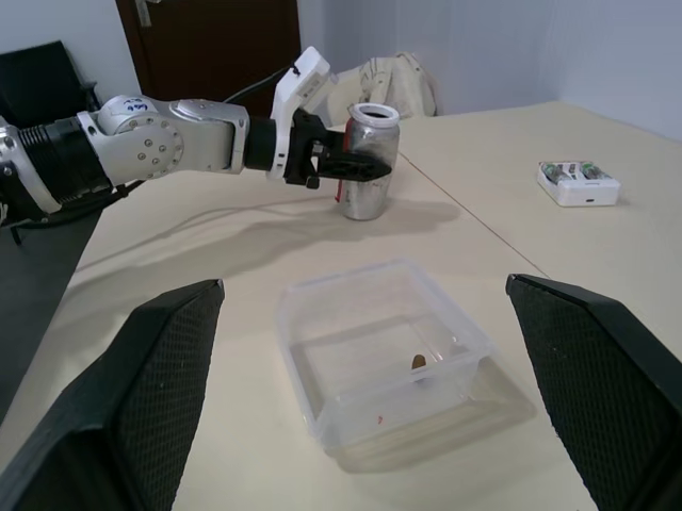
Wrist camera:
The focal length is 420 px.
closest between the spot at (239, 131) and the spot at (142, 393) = The spot at (142, 393).
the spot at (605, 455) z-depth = 6.7 cm.
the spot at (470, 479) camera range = 21.4 cm.
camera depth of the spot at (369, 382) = 26.7 cm.
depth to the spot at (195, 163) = 35.5 cm.
